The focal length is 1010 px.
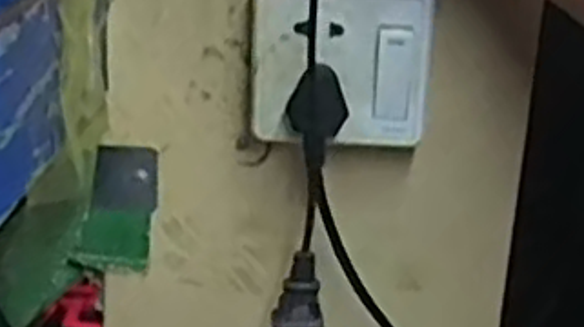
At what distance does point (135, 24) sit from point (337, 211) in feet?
0.49

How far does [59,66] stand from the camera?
1.482 feet

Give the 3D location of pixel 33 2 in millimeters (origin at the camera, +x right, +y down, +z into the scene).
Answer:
(-102, -64, 410)

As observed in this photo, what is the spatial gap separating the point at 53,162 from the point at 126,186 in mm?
115

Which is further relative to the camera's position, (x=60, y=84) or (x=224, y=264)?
(x=224, y=264)

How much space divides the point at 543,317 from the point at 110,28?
3.901 feet

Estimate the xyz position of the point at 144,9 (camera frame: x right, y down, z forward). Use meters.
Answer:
(-0.077, -0.081, 0.535)

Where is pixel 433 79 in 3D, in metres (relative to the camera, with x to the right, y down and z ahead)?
(0.076, -0.045, 0.536)

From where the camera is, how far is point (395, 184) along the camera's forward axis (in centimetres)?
55.8

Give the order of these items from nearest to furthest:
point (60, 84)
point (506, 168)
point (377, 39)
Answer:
point (60, 84)
point (377, 39)
point (506, 168)

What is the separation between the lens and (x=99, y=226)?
57.5cm

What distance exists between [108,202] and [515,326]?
1150mm

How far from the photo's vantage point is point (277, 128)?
1.728 feet

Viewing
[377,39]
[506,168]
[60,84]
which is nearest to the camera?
[60,84]

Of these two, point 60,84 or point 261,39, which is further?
point 261,39

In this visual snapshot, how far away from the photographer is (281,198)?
0.57 meters

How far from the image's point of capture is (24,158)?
0.41m

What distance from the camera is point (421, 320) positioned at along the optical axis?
1.898 feet

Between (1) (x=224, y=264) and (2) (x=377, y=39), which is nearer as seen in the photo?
(2) (x=377, y=39)

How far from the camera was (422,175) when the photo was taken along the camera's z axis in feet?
1.82

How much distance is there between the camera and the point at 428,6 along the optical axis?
49.6cm

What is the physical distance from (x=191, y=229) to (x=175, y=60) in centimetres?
9.8
